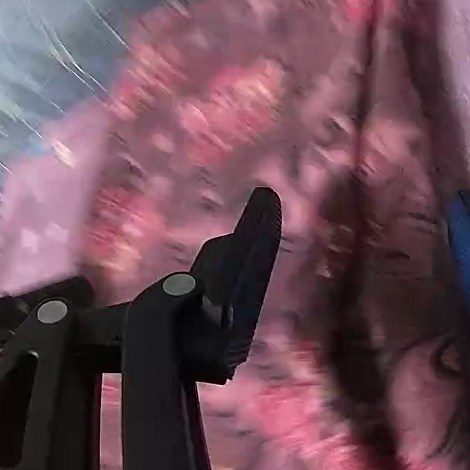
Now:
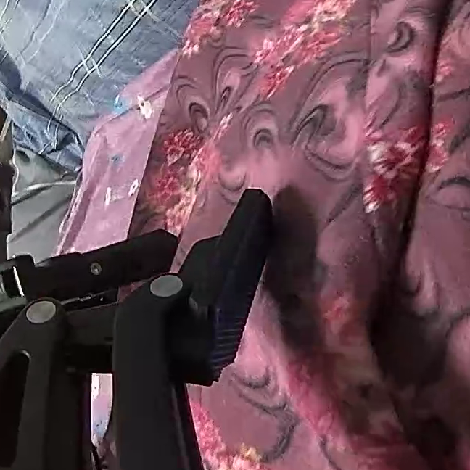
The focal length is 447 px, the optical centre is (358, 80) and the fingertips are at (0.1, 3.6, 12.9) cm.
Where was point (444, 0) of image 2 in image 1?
[362, 93]
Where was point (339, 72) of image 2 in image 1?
[271, 152]
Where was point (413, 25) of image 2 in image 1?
[339, 120]
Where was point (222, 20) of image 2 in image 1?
[152, 85]
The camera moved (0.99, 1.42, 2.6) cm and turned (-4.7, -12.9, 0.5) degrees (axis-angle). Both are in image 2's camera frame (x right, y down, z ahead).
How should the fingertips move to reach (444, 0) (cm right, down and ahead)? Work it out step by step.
In image 1: (362, 93)
Lens distortion: small
Without the rotation = (362, 93) rotated by (4.7, 12.9, -0.5) degrees = (465, 56)
Disparity in y = 56 − 0 = 56 px
Pixels from centre = 56 − 80 = -24 px
Depth = (focal length × move down − pixels from centre × move ahead) ÷ disparity = (447 × 1.42 − (-24) × 2.6) ÷ 56 = (634.74 − (-62.4)) ÷ 56 = 697.14 ÷ 56 = 12.4 cm
Right of the camera = (x − centre x) × depth ÷ focal length = (444 − 358) × 12.4 ÷ 447 = 2.4 cm
Down from the camera = (y − centre y) × depth ÷ focal length = (0 − 80) × 12.4 ÷ 447 = -2.2 cm
From the fingertips = (right, down, depth) − fingertips = (2.4, -2.2, 12.4) − (0.1, 3.6, 12.9) = (2.3, -5.8, -0.5) cm
Between the fingers? no
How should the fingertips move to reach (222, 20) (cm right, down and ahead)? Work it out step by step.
In image 1: (152, 85)
Lens distortion: too large to triangulate
Estimated depth ≈ 22.8 cm
Right of the camera ≈ -7.2 cm
Down from the camera ≈ -3.2 cm
From the fingertips = (right, down, depth) − fingertips = (-7.2, -3.2, 22.8) − (0.1, 3.6, 12.9) = (-7.3, -6.8, 9.9) cm
Between the fingers? no
